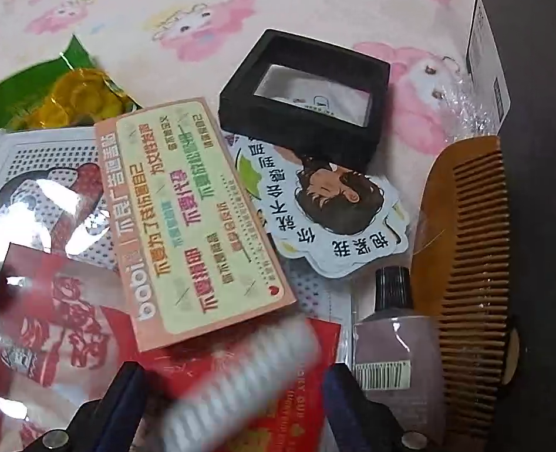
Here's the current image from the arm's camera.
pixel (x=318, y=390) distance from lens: 11.7cm
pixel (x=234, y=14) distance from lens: 23.8cm
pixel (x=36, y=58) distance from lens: 27.5cm
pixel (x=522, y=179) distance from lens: 10.3cm
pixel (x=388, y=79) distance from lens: 16.8cm
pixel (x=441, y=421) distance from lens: 9.6cm
